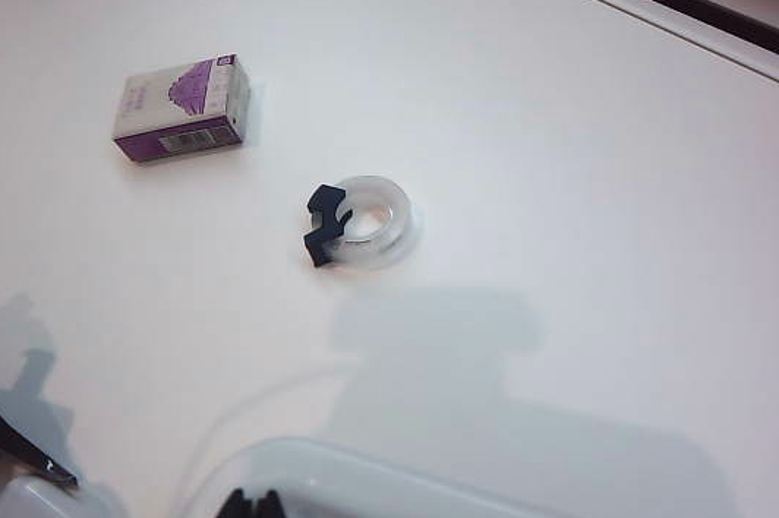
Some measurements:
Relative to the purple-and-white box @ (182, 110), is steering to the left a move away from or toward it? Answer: Toward
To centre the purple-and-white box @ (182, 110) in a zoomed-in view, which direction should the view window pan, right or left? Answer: Left
